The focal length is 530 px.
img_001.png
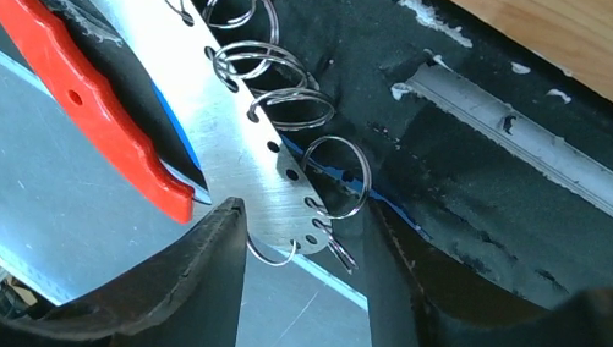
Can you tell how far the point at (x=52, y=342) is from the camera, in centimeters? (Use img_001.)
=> The point at (x=52, y=342) sits about 4.4 centimeters away.
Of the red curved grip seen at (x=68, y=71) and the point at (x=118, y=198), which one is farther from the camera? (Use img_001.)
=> The farther one is the point at (x=118, y=198).
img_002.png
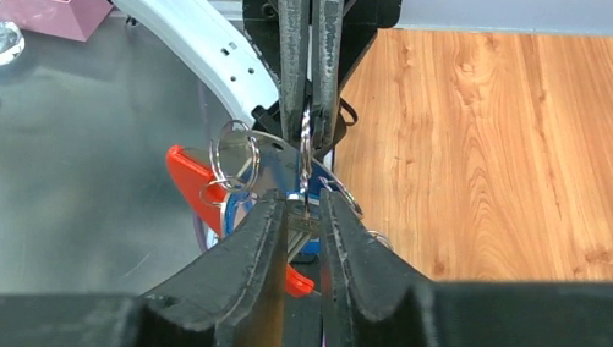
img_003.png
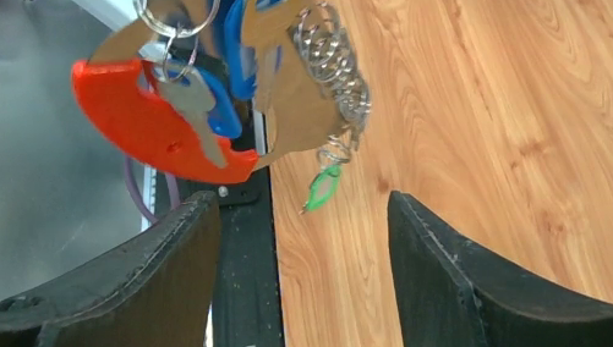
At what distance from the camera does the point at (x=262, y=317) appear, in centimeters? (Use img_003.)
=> The point at (x=262, y=317) sits about 48.3 centimeters away.
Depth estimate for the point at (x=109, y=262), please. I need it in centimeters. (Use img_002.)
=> Somewhere near 56.4 centimeters.
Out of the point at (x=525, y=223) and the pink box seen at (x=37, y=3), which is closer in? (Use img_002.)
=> I'd say the point at (x=525, y=223).
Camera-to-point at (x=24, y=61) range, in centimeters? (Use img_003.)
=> About 63.5 centimeters.
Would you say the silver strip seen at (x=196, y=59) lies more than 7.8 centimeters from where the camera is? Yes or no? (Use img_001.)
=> yes
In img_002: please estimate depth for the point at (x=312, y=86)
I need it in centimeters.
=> It's about 13.9 centimeters away.
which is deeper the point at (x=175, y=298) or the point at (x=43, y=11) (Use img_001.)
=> It's the point at (x=43, y=11).
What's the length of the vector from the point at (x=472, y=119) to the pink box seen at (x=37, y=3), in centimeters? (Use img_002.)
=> 58.2 centimeters or so.
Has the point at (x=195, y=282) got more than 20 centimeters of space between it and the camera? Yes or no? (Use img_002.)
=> no
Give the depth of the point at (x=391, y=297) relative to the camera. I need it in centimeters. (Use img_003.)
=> I'd say 49.2 centimeters.
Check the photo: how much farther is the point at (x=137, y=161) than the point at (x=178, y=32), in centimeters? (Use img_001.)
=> Close to 5.0 centimeters.
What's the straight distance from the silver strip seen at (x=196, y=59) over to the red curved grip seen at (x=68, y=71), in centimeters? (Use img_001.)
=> I get 5.8 centimeters.
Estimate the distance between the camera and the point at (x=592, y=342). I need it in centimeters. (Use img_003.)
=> It's about 4.6 centimeters away.
